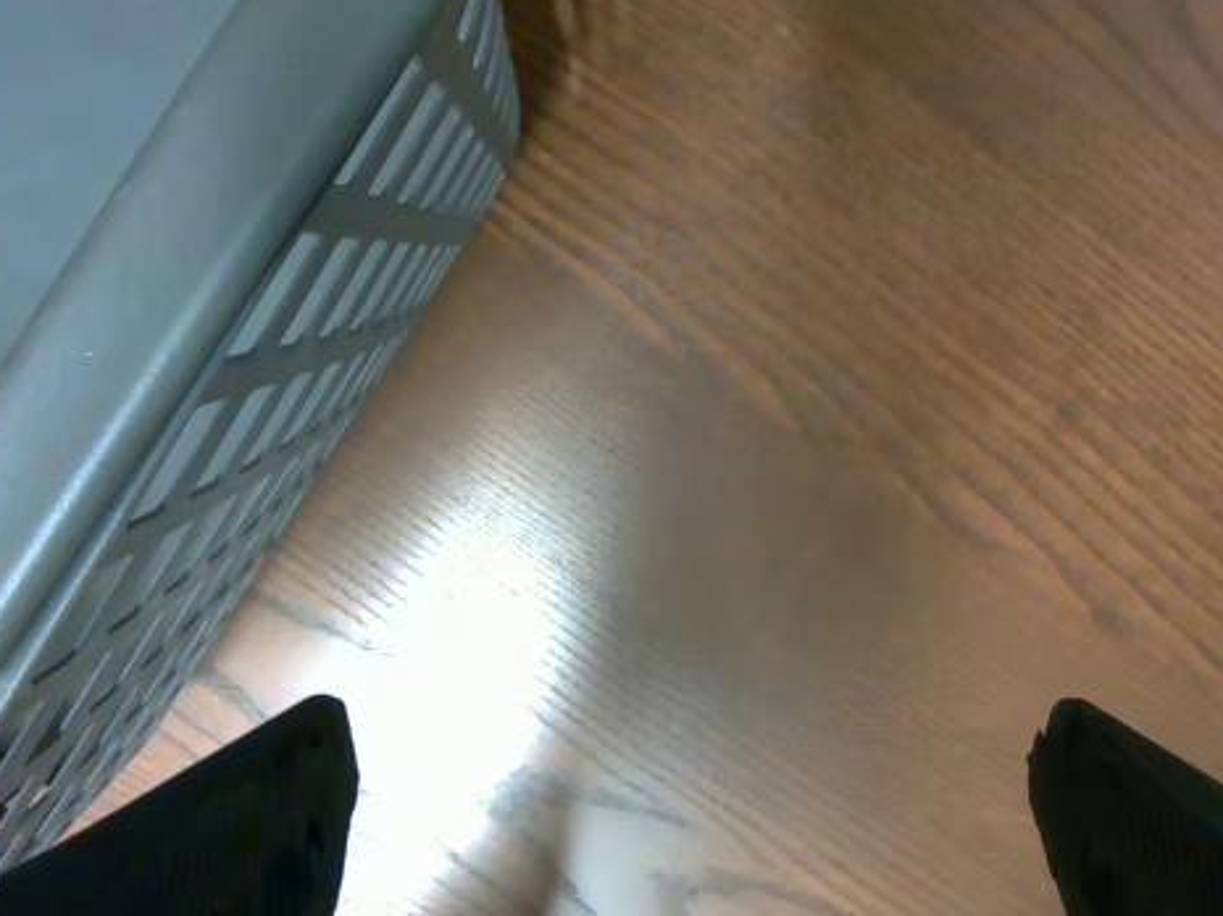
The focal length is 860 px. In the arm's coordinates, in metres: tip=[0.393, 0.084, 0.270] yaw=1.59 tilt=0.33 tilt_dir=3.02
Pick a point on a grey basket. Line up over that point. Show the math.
Grey basket: at (193, 280)
Spot straight below the gripper: (654, 434)
Offset right in the picture ≈ -0.063 m
Offset up in the picture ≈ 0.052 m
Picture right, in the arm's axes = (cos(yaw), sin(yaw)) = (cos(1.59), sin(1.59)) = (-0.019, 1.000)
Picture up, in the arm's axes = (-sin(yaw), cos(yaw)) = (-1.000, -0.019)
Move = offset right · picture right + offset up · picture up = -0.063 · (-0.019, 1.000) + 0.052 · (-1.000, -0.019) = (-0.051, -0.064) m
New position = tip + move = (0.393, 0.084) + (-0.051, -0.064) = (0.342, 0.020) m
Length of the move = √((-0.051)² + (-0.064)²) = 0.082 m
Lined up to begin with (within 0.02 m)? 0.082 ≥ 0.02, so no
